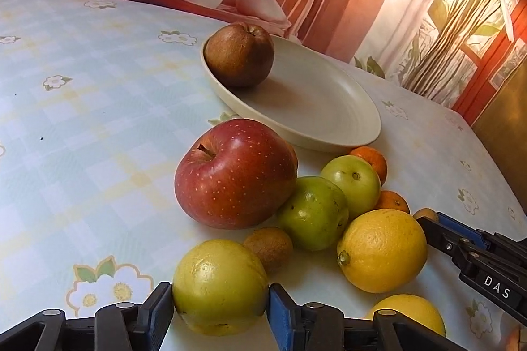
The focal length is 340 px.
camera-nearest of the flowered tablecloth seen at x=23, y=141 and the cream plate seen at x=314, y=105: the flowered tablecloth
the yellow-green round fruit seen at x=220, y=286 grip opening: 3.9 cm
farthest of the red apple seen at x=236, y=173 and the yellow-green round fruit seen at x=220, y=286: the red apple
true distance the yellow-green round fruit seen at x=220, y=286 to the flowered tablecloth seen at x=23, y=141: 17.6 cm
